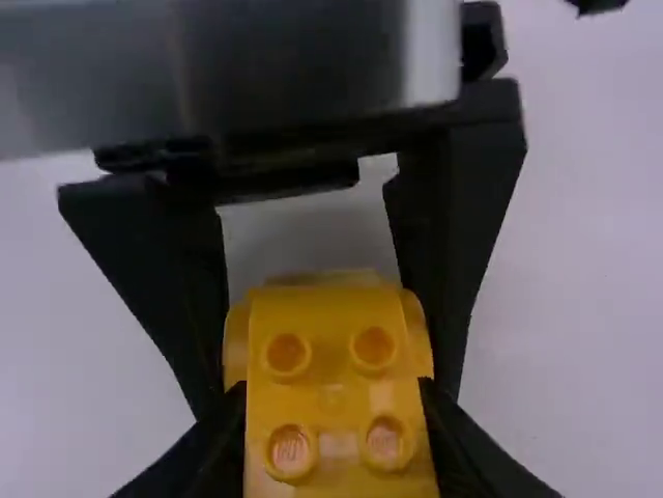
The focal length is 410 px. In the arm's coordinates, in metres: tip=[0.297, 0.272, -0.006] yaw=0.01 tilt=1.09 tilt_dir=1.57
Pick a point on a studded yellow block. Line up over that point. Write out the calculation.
Studded yellow block: at (329, 353)
Spot straight below the gripper: (335, 402)
Error right in the image ≈ -0.001 m
Error up in the image ≈ 0.004 m
Image right, in the arm's axes = (cos(yaw), sin(yaw)) = (cos(0.01), sin(0.01)) = (1.000, 0.010)
Image up, in the arm's axes = (-sin(yaw), cos(yaw)) = (-0.010, 1.000)
Move = error right × image right + error up × image up = -0.001 × (1.000, 0.010) + 0.004 × (-0.010, 1.000) = (-0.001, 0.004) m
Goal = tip + move = (0.297, 0.272) + (-0.001, 0.004) = (0.296, 0.276) m
Distance to move = √((-0.001)² + 0.004²) = 0.004 m
Already lined up (within 0.02 m)? 0.004 < 0.02, so yes
